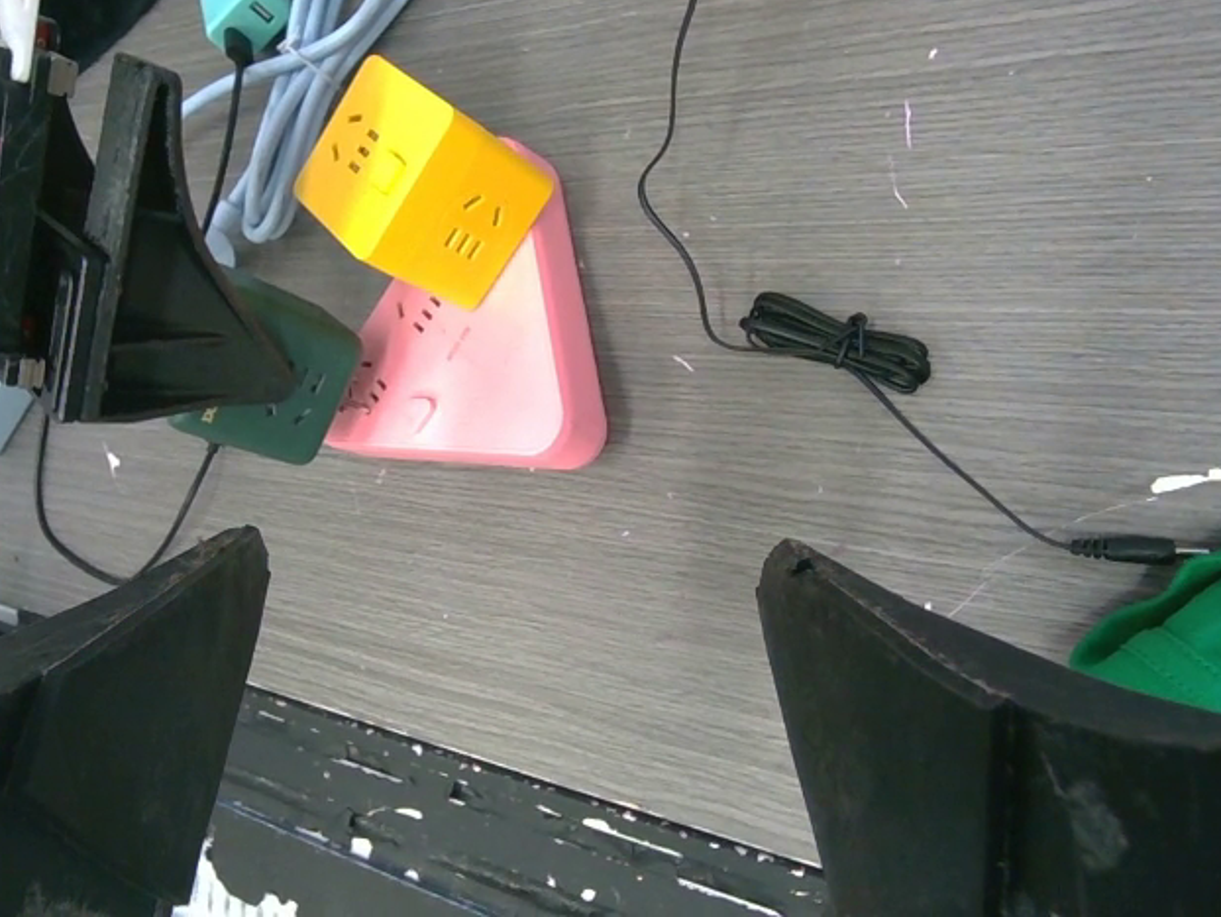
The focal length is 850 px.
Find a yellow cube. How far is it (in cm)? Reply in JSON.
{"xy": [417, 185], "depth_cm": 27.7}
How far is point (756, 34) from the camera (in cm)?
32.2
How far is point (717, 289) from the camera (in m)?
0.325
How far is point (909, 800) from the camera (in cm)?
9.3
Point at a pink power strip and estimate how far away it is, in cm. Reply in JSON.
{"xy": [476, 381], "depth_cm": 32.5}
